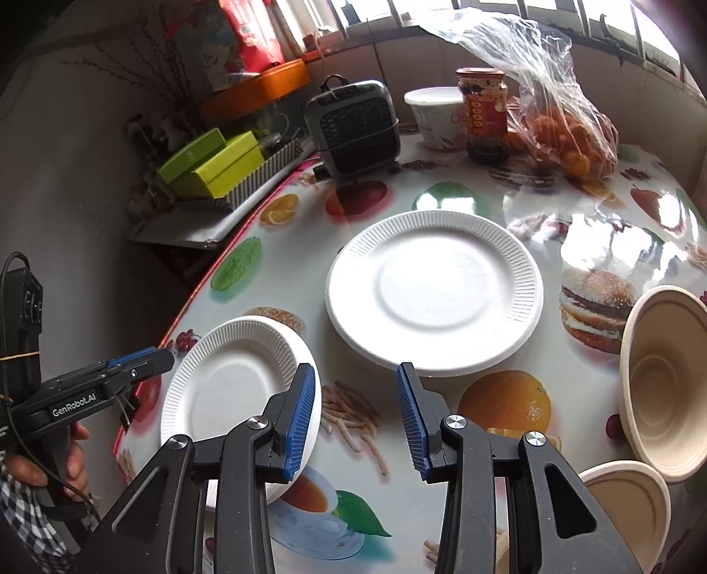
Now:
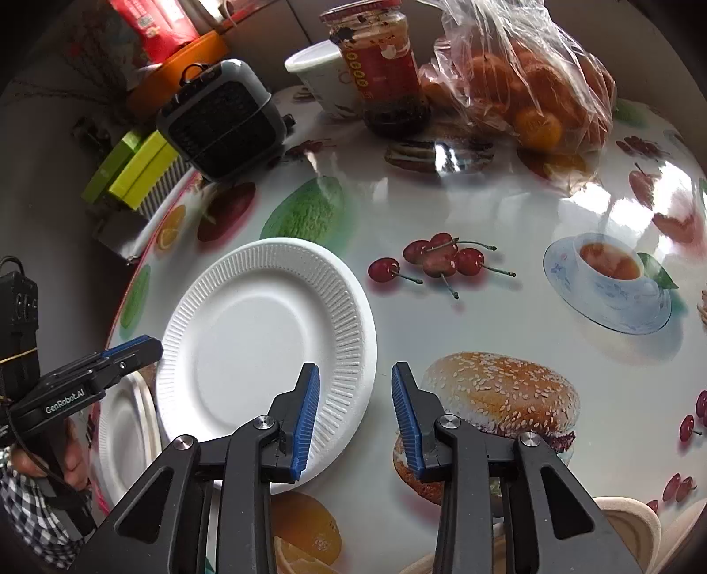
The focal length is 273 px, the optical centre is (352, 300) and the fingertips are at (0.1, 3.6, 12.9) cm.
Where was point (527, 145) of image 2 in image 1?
[573, 173]
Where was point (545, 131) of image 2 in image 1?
[582, 164]
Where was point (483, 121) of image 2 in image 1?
[548, 158]
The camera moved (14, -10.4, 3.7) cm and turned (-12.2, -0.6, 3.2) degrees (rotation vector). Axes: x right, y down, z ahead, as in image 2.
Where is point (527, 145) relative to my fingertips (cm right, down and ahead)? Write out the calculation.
In image 1: (573, 173)
Lens distortion: too large to triangulate
Depth by eye ≈ 16.0 cm
Right of the camera ≈ 14.1 cm
Down from the camera ≈ -12.5 cm
From the fingertips = (right, down, depth) - fingertips = (14.1, -12.5, 16.0) - (0.1, 3.6, 12.9) = (14.0, -16.1, 3.1) cm
Between the fingers? no
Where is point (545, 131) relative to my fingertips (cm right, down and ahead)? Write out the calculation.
In image 1: (582, 164)
Lens distortion: too large to triangulate
Depth by eye ≈ 13.9 cm
Right of the camera ≈ 14.8 cm
Down from the camera ≈ -13.0 cm
From the fingertips = (right, down, depth) - fingertips = (14.8, -13.0, 13.9) - (0.1, 3.6, 12.9) = (14.7, -16.6, 1.0) cm
Between the fingers? no
